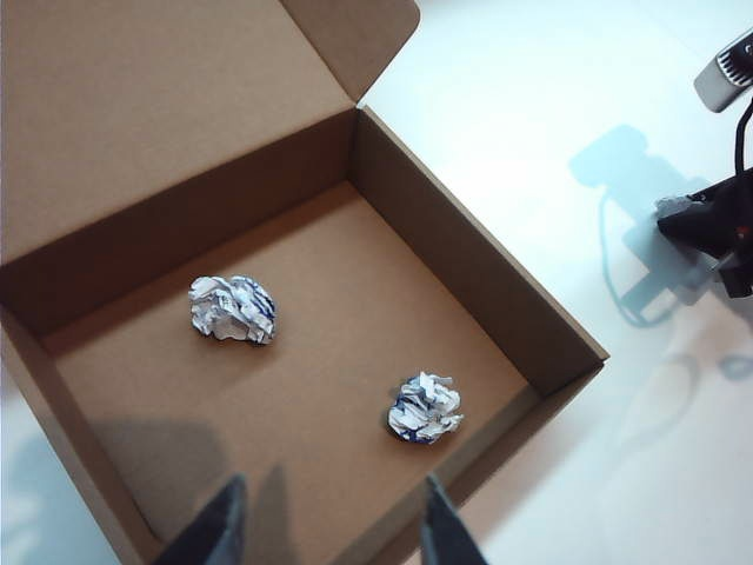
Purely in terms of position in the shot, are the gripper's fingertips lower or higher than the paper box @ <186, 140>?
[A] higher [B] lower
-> [B] lower
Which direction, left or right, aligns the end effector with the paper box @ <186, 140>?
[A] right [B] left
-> [B] left
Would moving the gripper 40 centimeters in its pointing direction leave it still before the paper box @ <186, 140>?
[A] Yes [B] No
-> [B] No
